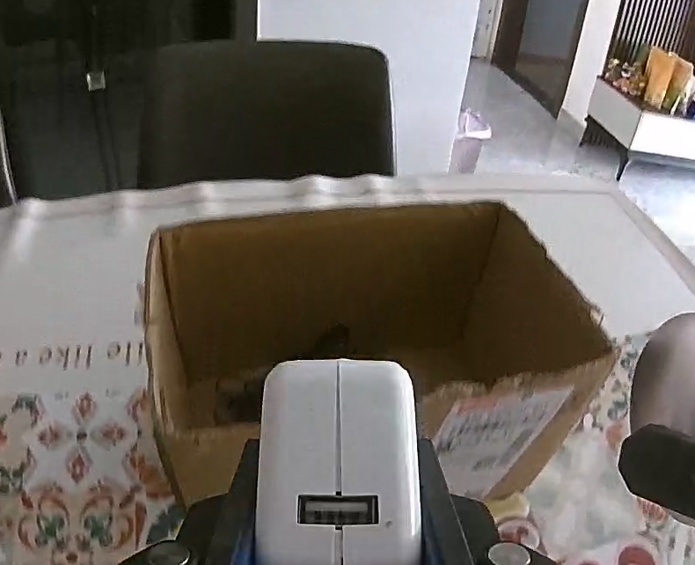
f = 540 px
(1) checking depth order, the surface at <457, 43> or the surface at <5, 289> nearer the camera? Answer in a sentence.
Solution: The nearer to the camera, of the surface at <457, 43> and the surface at <5, 289>, is the surface at <5, 289>.
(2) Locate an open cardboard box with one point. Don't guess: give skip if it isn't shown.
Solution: <519, 300>
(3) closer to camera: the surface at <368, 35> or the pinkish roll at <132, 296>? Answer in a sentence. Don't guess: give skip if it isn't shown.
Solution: skip
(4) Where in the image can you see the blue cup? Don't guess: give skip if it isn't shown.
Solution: skip
